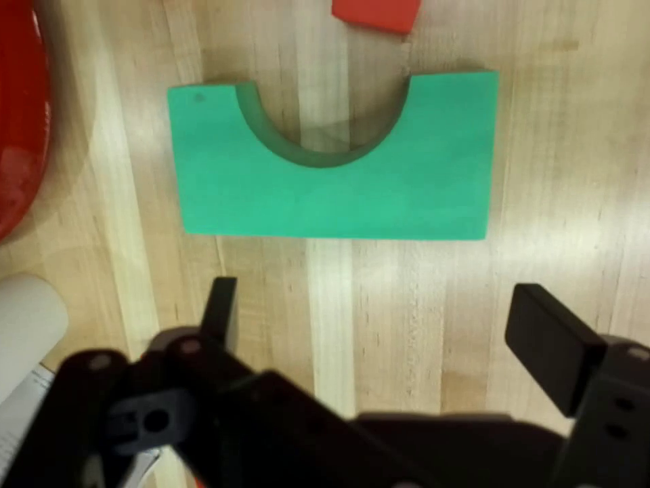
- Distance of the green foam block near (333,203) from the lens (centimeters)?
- Close to 24.2 centimeters.
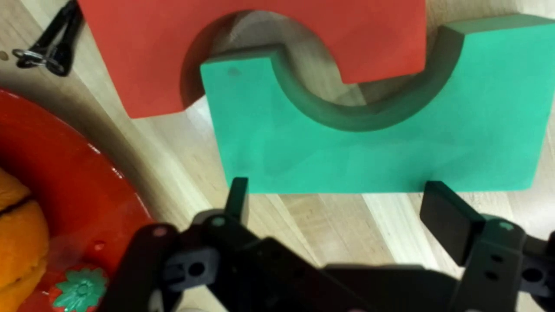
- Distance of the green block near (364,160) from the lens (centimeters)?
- Close to 15.9 centimeters.
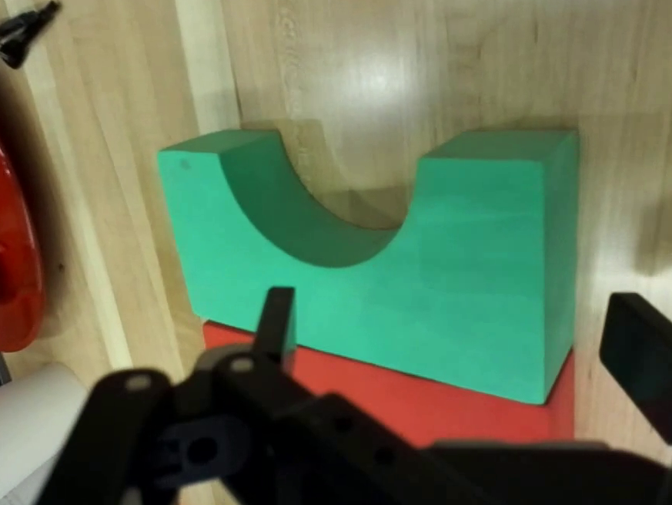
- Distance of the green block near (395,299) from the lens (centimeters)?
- Close to 18.5 centimeters.
